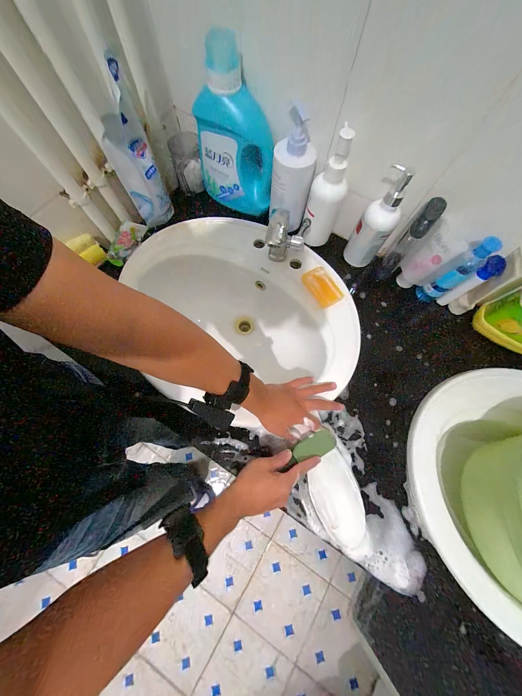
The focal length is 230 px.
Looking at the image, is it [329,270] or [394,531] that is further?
[329,270]

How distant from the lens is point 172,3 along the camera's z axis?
0.38 m

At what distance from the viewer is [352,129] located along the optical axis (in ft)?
1.17

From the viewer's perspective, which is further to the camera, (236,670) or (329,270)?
(236,670)

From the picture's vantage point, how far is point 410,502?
0.41m

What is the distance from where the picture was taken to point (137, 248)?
54.8 centimetres

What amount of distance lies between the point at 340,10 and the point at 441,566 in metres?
0.73

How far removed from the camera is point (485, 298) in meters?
0.48

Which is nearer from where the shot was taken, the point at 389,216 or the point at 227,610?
the point at 389,216

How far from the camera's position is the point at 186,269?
0.60 m

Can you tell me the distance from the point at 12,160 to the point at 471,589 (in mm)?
1043

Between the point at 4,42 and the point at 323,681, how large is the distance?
188.6cm

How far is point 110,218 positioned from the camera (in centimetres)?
53.6

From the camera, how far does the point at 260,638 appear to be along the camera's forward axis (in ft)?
3.06

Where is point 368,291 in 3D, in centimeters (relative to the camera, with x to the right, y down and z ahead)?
(25.4, -13.2, 54.5)

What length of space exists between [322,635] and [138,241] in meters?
1.57

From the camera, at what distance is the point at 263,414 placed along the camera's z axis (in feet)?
1.33

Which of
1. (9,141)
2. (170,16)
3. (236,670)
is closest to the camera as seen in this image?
(9,141)

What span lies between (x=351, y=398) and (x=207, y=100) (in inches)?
24.95

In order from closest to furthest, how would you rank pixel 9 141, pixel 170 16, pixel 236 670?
1. pixel 9 141
2. pixel 170 16
3. pixel 236 670

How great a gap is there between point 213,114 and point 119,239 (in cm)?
32.7

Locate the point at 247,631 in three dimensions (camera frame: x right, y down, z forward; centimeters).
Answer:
(-5.3, 115.6, 94.0)

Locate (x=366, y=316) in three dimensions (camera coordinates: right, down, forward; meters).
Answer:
(0.240, -0.072, 0.524)
